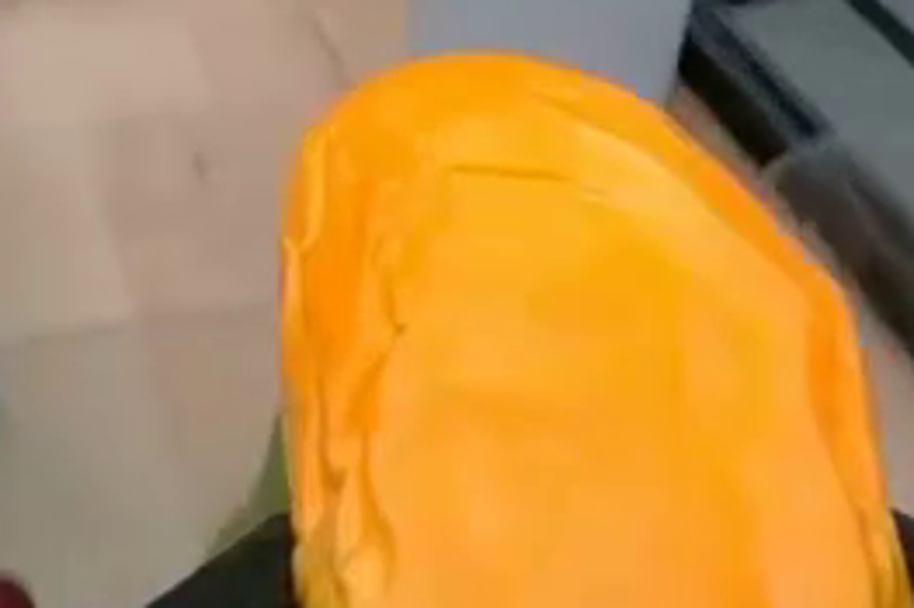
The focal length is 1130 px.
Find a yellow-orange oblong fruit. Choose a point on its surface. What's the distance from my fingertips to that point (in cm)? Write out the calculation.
Where the fingertips would meet: at (587, 559), depth ≈ 10.9 cm
Yellow-orange oblong fruit: at (596, 536), depth ≈ 7.8 cm
Ahead = object depth - fingertip depth = 7.8 - 10.9 = -3.1 cm
Right of the fingertips ≈ -0.2 cm
Down from the fingertips ≈ -0.7 cm
Straight-line distance = sqrt(ahead^2 + right^2 + down^2) = sqrt((-3.1)^2 + (-0.2)^2 + (-0.7)^2) = 3.2 cm
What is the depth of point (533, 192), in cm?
9.7
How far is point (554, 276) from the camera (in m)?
0.091
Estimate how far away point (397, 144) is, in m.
0.104
